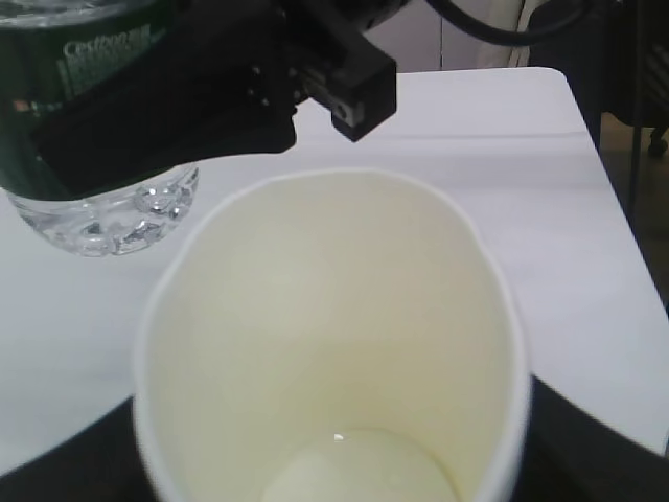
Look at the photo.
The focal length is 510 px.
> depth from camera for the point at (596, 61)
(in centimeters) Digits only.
91.0
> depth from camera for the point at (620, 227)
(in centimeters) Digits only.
31.2
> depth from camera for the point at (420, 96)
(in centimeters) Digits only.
50.5
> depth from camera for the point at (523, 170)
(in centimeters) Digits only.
37.5
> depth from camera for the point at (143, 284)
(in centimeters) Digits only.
31.2
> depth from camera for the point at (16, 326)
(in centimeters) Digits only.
29.1
